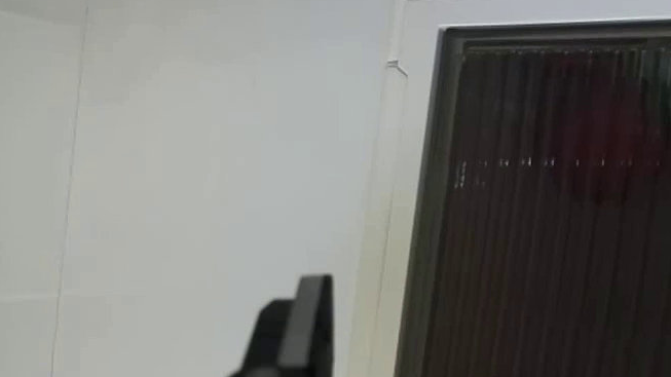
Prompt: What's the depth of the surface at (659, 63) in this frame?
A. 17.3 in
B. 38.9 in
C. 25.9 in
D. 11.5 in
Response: D. 11.5 in

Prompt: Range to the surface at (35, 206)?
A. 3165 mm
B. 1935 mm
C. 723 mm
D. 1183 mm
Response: D. 1183 mm

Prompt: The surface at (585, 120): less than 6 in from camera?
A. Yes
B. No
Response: B. No

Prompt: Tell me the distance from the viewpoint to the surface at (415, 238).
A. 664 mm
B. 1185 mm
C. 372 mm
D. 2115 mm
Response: C. 372 mm

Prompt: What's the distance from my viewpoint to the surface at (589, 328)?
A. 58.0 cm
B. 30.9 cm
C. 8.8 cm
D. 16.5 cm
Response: B. 30.9 cm

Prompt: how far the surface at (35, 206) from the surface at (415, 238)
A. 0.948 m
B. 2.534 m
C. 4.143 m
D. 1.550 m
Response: A. 0.948 m

